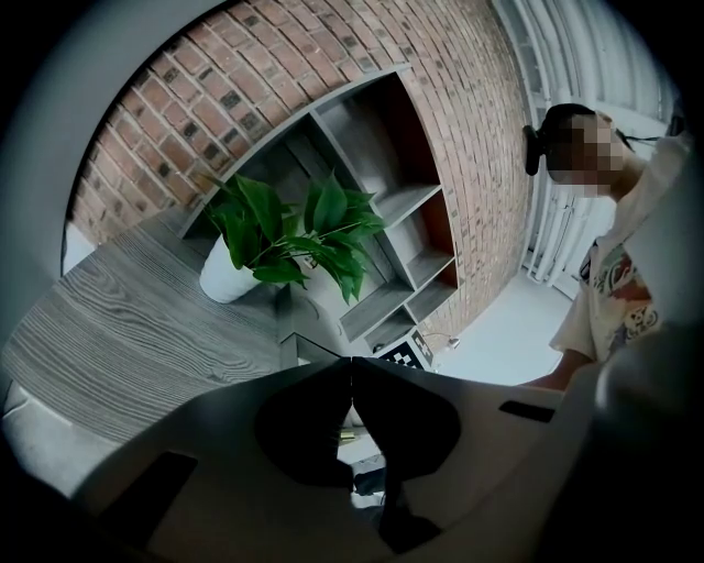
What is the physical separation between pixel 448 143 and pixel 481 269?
98.3 cm

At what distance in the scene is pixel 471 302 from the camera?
1337mm

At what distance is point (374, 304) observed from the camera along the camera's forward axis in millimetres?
677

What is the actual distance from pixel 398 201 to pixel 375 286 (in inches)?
14.21

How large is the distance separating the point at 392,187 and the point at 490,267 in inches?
48.13

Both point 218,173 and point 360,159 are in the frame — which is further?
point 360,159

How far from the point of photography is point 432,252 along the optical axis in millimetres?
656

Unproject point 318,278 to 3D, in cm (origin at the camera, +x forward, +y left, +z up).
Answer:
(57.6, 11.1, 0.1)

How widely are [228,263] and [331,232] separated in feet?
0.508

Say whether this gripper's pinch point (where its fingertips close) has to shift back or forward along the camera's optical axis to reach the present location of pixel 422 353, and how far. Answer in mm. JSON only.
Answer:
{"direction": "forward", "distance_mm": 96}

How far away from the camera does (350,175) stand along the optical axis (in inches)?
12.17

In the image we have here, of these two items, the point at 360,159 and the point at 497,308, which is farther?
the point at 497,308

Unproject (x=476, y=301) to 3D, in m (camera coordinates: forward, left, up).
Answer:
(1.397, -1.246, -0.224)

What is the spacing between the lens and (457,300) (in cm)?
117.0

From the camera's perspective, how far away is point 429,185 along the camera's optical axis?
0.412 metres

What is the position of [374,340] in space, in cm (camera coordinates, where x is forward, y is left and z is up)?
(85.7, -13.2, -33.0)

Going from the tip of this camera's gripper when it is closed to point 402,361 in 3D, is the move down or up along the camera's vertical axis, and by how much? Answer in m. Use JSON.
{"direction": "down", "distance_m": 0.057}

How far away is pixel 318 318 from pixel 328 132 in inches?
16.82

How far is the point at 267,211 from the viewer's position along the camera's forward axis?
6.34 inches

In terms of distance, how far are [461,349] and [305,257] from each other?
203.4 cm

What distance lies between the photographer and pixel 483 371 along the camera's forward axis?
4.547 feet

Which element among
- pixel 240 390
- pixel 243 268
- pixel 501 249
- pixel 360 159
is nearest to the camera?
pixel 240 390

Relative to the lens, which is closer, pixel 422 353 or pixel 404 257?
pixel 422 353

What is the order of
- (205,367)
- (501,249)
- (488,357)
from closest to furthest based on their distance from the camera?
1. (205,367)
2. (501,249)
3. (488,357)

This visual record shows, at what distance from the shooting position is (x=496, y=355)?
138.6cm

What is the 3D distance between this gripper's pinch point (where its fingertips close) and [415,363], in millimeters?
133

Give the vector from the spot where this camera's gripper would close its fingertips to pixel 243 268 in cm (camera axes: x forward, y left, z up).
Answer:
(10.4, 16.0, 6.8)
